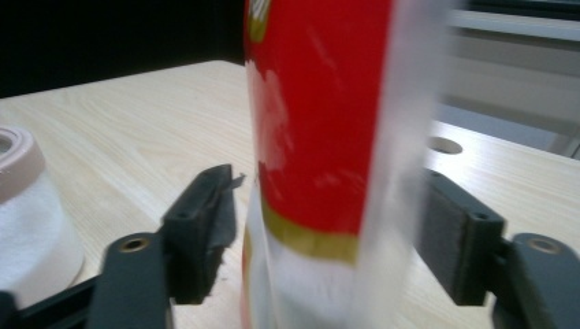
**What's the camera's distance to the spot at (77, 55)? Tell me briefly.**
About 619 mm from the camera.

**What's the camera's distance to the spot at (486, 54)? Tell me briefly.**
About 1095 mm from the camera.

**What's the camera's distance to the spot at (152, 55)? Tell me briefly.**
About 729 mm from the camera.

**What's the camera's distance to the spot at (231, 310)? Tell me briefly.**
About 183 mm from the camera.

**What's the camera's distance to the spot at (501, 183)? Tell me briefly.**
About 307 mm from the camera.

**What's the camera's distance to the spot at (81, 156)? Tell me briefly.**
About 328 mm from the camera.

